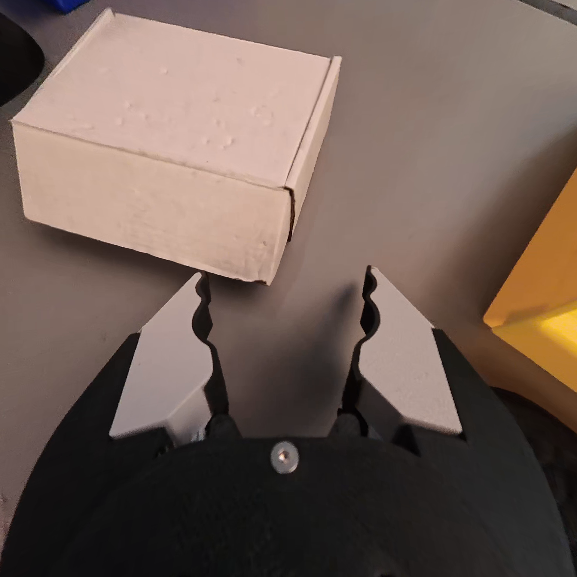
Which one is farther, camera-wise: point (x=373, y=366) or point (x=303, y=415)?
My answer is point (x=303, y=415).
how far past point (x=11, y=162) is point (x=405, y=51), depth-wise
1.6 inches.
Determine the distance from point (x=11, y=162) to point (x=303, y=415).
Around 11.2 inches, point to point.
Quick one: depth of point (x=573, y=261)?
It's roughly 4.3 inches from the lens.
